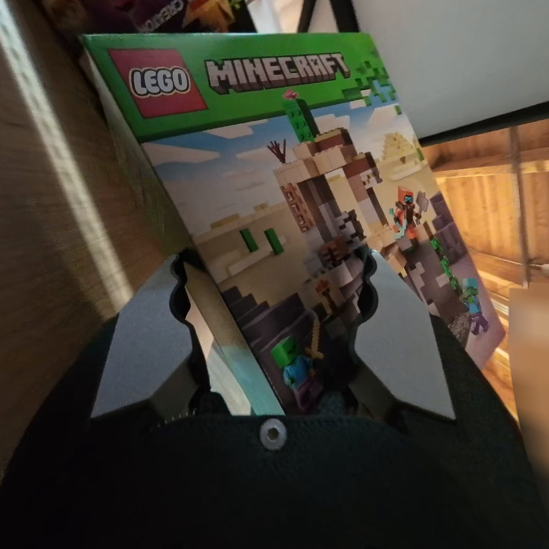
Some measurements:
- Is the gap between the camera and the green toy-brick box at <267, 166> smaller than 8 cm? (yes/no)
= no
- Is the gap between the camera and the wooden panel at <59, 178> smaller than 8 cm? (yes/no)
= no
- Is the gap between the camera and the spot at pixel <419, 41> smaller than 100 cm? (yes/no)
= yes
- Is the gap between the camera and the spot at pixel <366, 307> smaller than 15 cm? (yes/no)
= yes
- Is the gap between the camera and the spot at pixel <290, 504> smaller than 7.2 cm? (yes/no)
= yes
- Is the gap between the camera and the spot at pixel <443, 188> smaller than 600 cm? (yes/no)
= yes
